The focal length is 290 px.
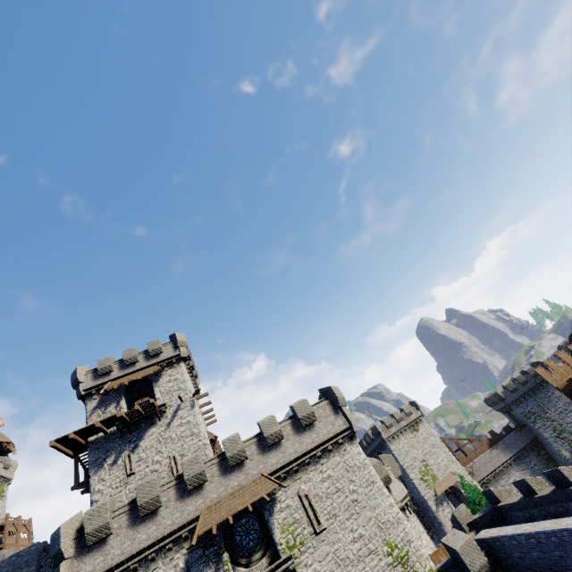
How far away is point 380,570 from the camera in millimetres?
17641

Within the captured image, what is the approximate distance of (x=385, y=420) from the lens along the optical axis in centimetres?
5441

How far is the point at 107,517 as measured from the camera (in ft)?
58.7

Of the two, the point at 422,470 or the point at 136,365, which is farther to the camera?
the point at 422,470

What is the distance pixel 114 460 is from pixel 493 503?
31399mm

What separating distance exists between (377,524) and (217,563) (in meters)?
10.5

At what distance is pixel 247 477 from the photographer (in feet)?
66.4

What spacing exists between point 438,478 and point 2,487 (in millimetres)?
76284

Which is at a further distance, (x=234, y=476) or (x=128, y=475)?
(x=128, y=475)

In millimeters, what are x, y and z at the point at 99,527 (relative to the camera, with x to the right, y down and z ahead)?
(-11463, 14872, 17594)

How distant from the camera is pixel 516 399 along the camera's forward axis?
180 feet

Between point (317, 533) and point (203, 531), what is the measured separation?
7282 millimetres

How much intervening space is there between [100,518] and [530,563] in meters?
24.8

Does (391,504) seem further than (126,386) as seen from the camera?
No

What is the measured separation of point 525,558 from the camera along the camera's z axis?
50.9 ft

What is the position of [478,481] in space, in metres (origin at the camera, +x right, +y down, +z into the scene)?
(34.22, 34.70, 50.81)

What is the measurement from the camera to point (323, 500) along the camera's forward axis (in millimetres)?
19891

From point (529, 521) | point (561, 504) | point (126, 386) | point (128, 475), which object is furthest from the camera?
point (126, 386)

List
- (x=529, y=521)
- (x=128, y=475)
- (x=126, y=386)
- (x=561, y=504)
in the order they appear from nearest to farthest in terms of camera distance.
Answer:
(x=561, y=504) < (x=529, y=521) < (x=128, y=475) < (x=126, y=386)

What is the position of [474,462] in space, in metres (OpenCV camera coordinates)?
(34.56, 32.42, 52.53)

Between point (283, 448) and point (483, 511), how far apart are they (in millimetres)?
16381

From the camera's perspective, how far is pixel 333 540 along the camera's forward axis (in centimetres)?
1850

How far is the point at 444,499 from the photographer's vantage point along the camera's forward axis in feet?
155
